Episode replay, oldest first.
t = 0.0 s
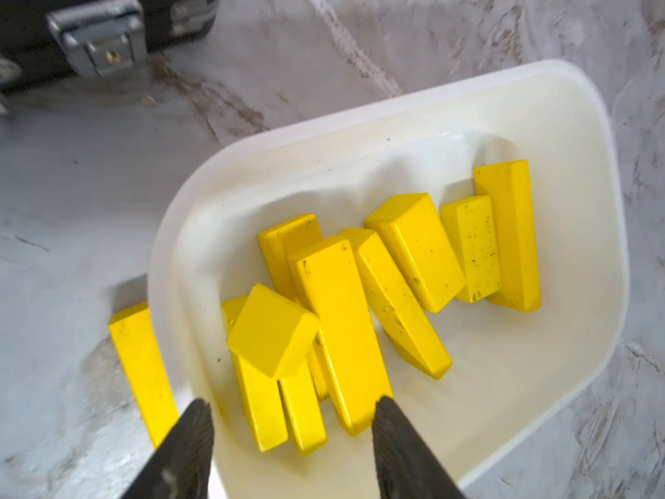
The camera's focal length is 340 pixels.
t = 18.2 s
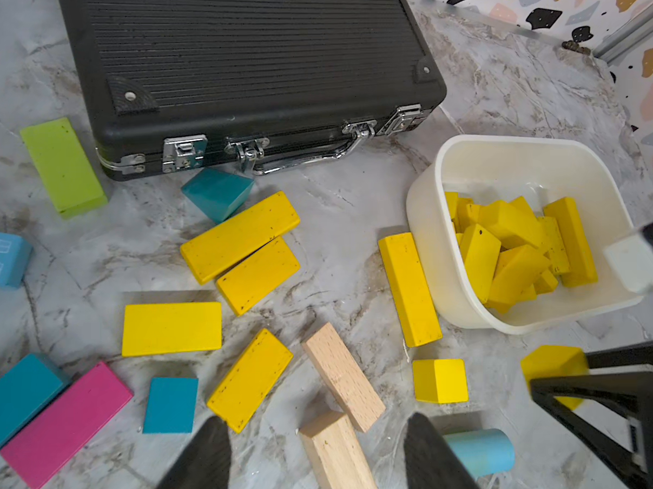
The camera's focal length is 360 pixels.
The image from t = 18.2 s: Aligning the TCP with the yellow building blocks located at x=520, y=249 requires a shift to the right.
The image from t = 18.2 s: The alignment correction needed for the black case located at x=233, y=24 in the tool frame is 0.064 metres to the left and 0.092 metres up.
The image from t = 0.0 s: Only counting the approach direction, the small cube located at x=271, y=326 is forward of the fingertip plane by 0.043 metres.
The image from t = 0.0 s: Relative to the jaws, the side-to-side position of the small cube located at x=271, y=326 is 0.009 metres to the left.
